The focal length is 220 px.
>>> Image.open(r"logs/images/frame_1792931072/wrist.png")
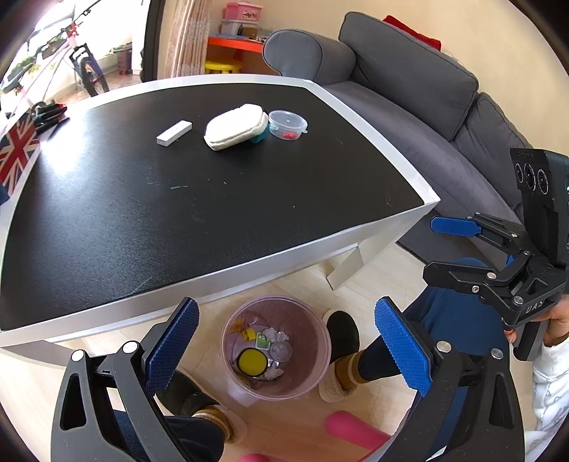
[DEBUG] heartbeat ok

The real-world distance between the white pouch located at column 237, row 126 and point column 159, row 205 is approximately 13.1 centimetres.
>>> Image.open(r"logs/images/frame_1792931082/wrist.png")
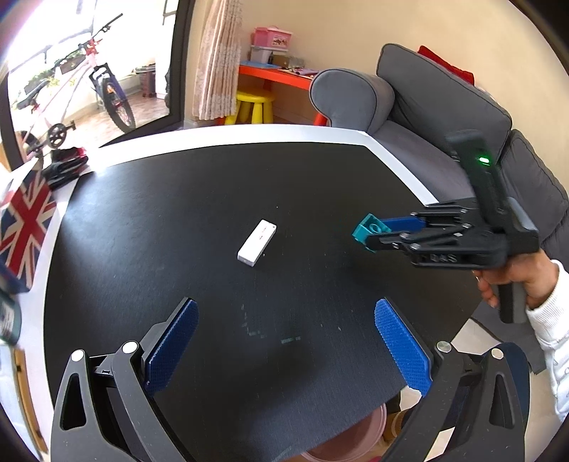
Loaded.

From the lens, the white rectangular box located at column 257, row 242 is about 23.1 centimetres away.
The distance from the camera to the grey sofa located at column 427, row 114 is 77.2 centimetres.
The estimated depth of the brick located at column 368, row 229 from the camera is 23.1 centimetres.
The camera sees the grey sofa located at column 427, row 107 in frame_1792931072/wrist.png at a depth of 78.9 centimetres.
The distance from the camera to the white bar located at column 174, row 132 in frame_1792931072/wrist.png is 23.7 centimetres.
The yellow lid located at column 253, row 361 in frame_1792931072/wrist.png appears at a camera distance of 49.8 centimetres.
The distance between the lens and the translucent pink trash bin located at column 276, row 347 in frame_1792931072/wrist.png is 54.2 centimetres.
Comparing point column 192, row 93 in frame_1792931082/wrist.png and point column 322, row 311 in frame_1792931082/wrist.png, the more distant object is point column 192, row 93 in frame_1792931082/wrist.png.
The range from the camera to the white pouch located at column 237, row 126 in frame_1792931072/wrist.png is 23.6 centimetres.
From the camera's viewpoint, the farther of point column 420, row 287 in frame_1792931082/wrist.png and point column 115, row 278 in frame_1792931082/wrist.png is point column 420, row 287 in frame_1792931082/wrist.png.
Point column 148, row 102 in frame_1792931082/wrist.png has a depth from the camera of 152.6 centimetres.
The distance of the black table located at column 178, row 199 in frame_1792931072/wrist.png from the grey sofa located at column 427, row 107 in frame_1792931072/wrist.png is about 119.9 centimetres.
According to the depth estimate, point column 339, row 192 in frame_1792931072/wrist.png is 26.5 centimetres from the camera.
